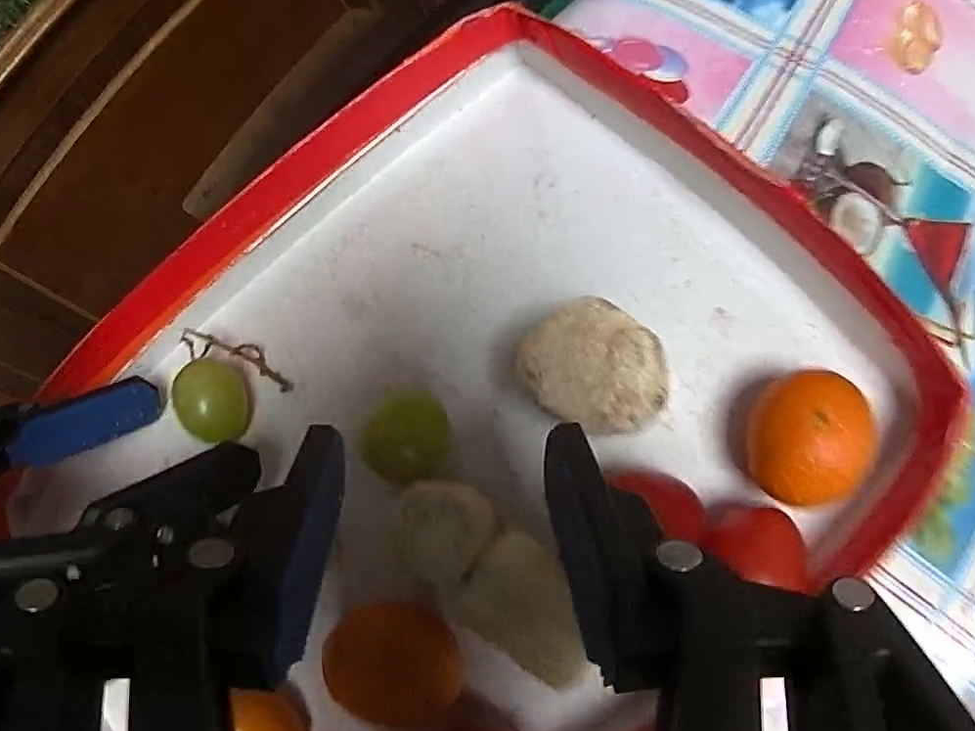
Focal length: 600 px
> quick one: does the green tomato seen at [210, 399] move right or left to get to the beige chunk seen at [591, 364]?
Right.
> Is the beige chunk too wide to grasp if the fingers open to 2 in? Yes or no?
No.
